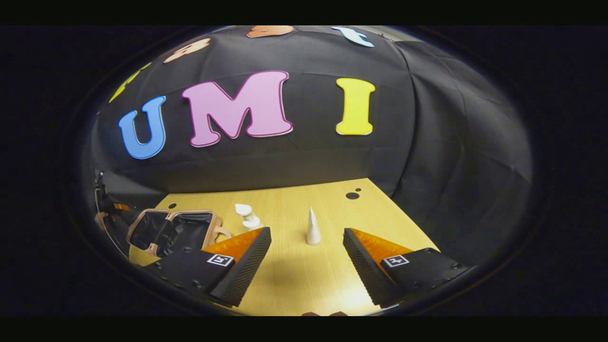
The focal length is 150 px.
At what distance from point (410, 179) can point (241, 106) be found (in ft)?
2.898

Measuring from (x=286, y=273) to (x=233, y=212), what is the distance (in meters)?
0.342

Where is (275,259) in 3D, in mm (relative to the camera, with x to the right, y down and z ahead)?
(-77, 230, 322)

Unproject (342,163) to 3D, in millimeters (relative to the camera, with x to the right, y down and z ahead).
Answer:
(162, -90, 591)

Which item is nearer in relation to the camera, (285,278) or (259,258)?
(259,258)

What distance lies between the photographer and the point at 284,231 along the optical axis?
1.376 ft

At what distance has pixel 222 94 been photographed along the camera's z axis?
11.95 inches

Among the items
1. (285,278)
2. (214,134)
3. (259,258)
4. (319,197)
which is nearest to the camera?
(259,258)

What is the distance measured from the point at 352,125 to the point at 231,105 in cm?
43.2

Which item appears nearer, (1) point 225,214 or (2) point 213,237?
(2) point 213,237

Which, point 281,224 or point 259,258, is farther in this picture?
point 281,224

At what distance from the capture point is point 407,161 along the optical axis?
0.632 meters

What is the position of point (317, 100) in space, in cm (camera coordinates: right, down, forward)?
(4.3, -30.6, 39.7)

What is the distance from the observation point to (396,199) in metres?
0.753

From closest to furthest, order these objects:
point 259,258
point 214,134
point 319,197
point 259,258
point 214,134
point 319,197

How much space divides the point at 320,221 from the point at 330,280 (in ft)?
0.747

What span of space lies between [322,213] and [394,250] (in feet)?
1.327

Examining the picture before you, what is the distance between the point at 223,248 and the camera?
8.9 centimetres

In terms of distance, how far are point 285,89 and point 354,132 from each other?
31.0 cm

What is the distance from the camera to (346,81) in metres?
0.346

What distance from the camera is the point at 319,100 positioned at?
399mm

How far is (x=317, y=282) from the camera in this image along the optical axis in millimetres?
252

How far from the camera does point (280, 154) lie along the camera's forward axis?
51.7 centimetres
